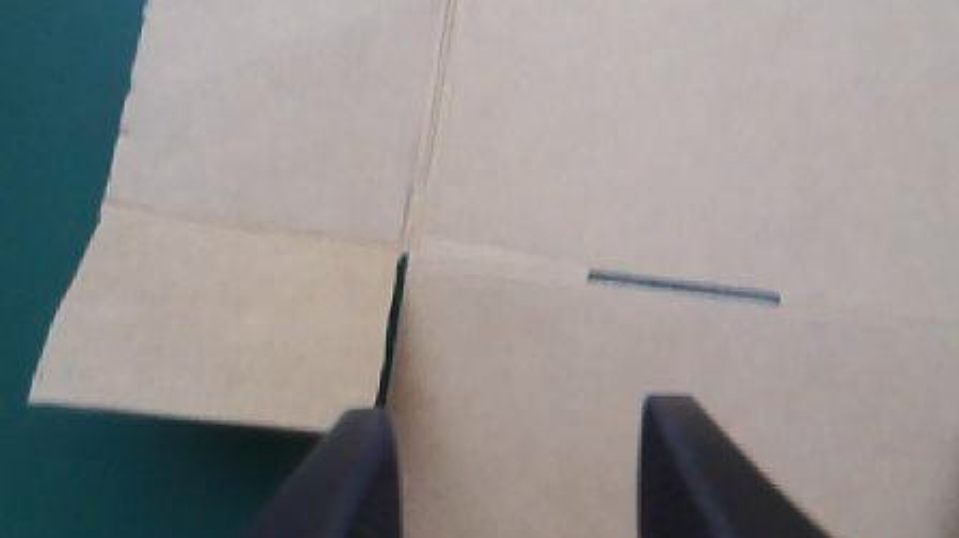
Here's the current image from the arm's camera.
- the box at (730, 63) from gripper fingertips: 243 millimetres
